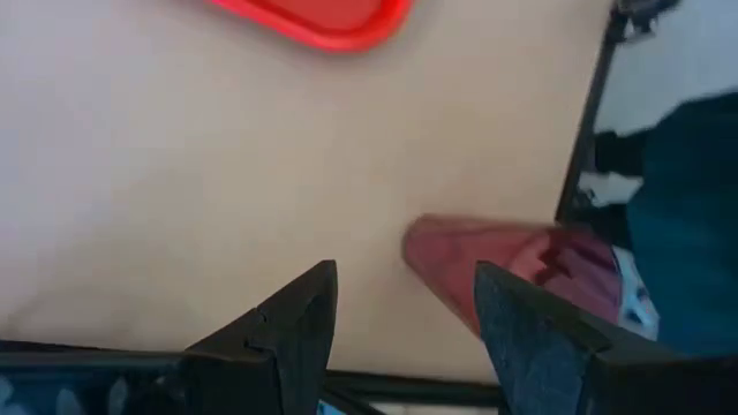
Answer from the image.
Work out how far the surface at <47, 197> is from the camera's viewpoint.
25.6cm.
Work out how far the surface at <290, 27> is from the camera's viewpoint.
27.1cm.
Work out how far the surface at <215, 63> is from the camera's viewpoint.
28.2cm.
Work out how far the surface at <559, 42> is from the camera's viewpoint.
39.0cm.
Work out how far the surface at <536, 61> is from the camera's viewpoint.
38.2cm.
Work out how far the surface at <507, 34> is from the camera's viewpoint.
36.7cm.
